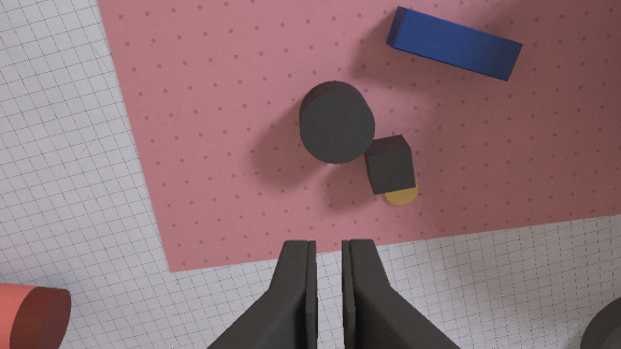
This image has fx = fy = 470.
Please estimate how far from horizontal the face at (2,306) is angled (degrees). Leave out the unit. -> 63
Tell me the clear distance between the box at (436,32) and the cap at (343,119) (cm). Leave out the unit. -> 3.0
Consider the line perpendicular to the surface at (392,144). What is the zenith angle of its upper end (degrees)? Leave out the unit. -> 90
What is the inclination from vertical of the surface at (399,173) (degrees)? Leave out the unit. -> 90
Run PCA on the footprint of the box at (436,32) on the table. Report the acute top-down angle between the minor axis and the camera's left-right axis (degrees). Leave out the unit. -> 71
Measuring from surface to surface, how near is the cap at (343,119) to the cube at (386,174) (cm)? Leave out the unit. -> 0.4
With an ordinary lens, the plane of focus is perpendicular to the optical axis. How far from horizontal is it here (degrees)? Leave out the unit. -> 23
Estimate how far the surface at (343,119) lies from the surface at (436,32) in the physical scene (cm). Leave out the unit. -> 6.5
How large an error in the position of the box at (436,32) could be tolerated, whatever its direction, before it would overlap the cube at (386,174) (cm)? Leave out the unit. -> 4.8
